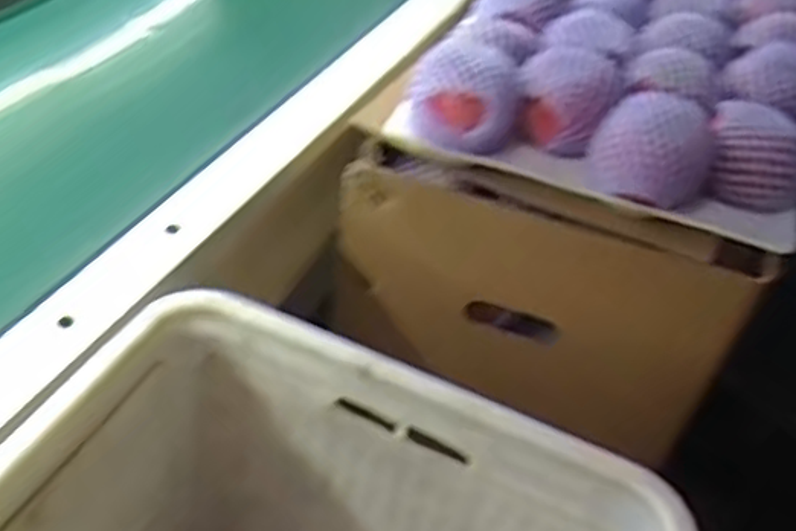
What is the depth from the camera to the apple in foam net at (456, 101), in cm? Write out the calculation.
Edge pixels: (463, 35), (463, 153)
Physical size parallel to the image plane ≈ 8.7 cm
Apparent size = 153 - 35 = 118 px
Focal length ≈ 860 px
Distance = focal length · physical size / apparent size = 860 · 8.7 / 118 = 63.4 cm
